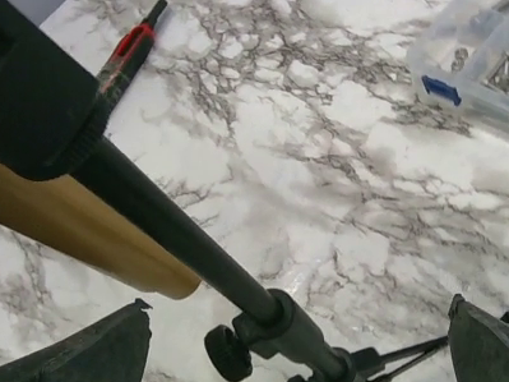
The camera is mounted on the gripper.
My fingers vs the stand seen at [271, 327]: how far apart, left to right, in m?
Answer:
0.010 m to the left
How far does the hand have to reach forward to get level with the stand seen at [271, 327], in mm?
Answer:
9 mm
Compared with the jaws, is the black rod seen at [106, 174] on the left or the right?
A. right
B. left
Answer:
B
